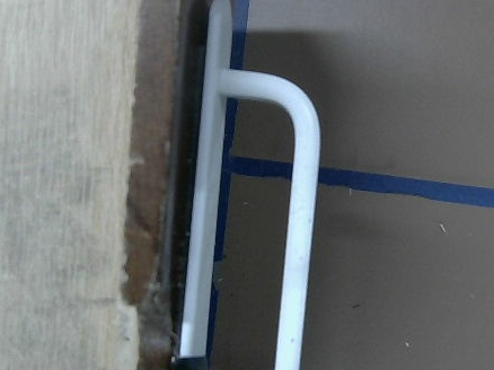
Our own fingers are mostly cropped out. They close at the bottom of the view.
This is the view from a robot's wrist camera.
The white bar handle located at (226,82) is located 9 cm from the end effector's fingertips.
